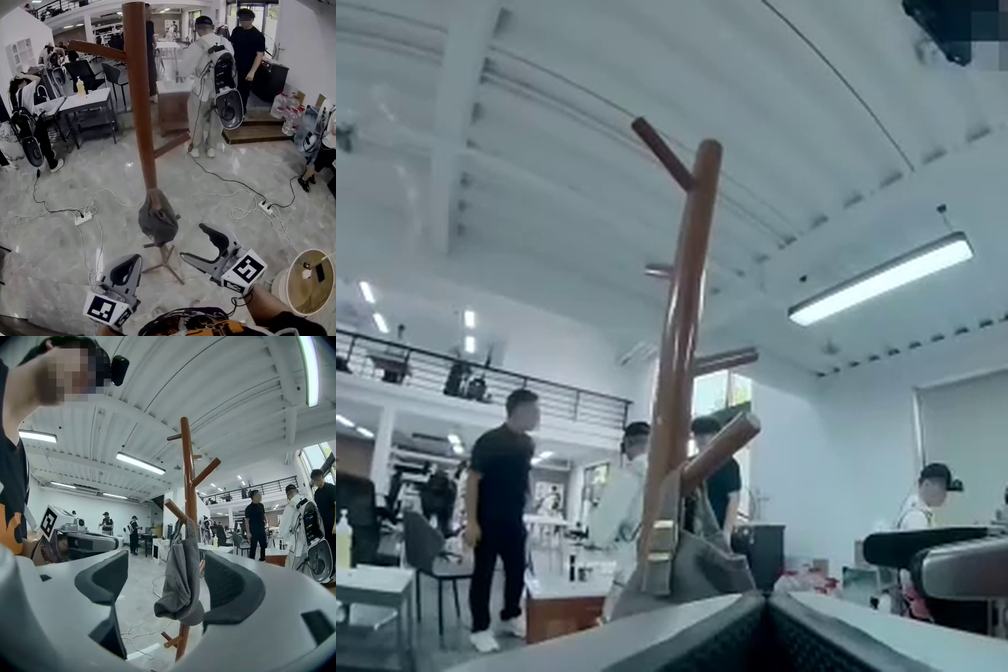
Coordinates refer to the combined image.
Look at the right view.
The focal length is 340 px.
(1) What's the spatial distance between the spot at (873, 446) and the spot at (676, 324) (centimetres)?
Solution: 357.4
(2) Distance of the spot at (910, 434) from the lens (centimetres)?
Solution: 273.3
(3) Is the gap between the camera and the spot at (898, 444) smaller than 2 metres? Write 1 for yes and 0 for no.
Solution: 0
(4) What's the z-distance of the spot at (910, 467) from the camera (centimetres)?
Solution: 262.5
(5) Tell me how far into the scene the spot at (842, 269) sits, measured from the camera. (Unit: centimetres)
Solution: 221.5
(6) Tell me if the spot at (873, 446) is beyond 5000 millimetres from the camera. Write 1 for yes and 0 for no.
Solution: 0
